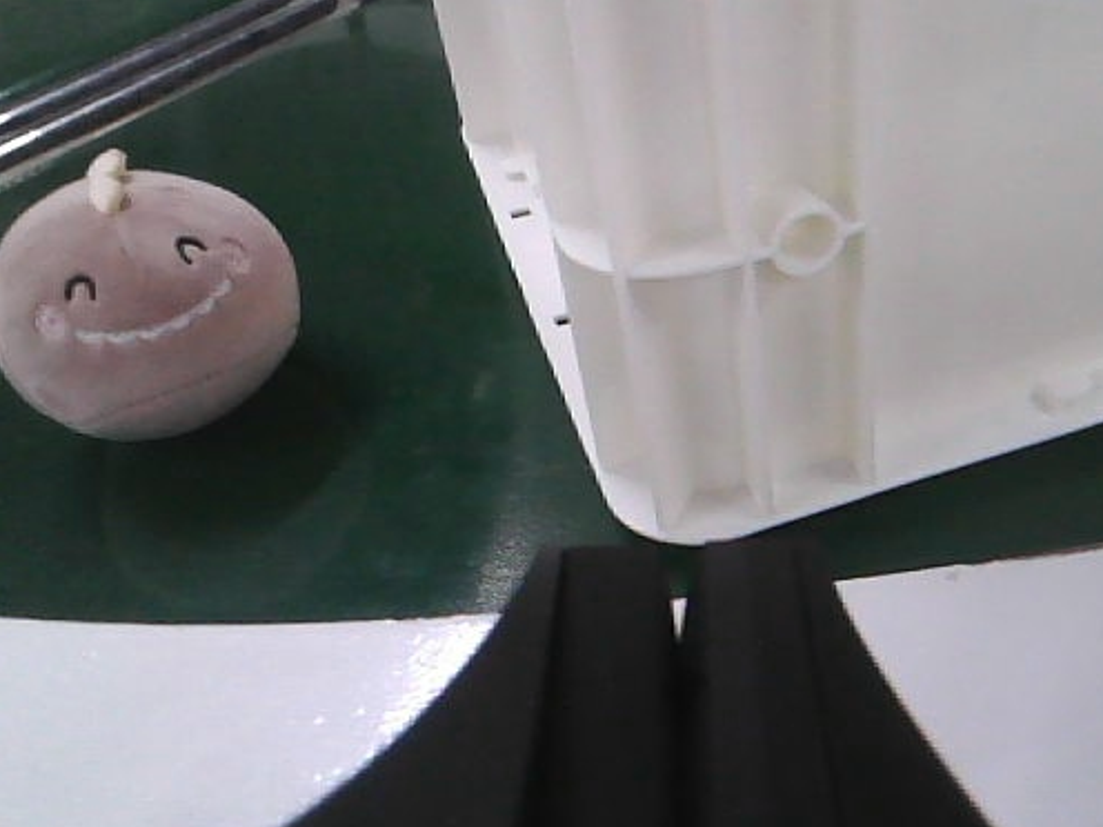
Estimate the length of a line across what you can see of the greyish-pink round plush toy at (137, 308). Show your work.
Physical span ≈ 7.8 cm
Endpoints: (77, 430), (200, 184)
Span in the image = √((200 − 77)² + (430 − 184)²) = 275 px
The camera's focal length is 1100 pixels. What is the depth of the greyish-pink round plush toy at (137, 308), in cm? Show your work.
Distance from the camera = focal length × physical span / span in the image = 1100 × 7.8 / 275 = 31.2 cm
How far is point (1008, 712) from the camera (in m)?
0.238
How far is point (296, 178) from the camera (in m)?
0.480
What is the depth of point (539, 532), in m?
0.297
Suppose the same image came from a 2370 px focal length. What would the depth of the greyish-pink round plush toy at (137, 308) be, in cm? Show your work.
Distance from the camera = focal length × physical span / span in the image = 2370 × 7.8 / 275 = 67.2 cm
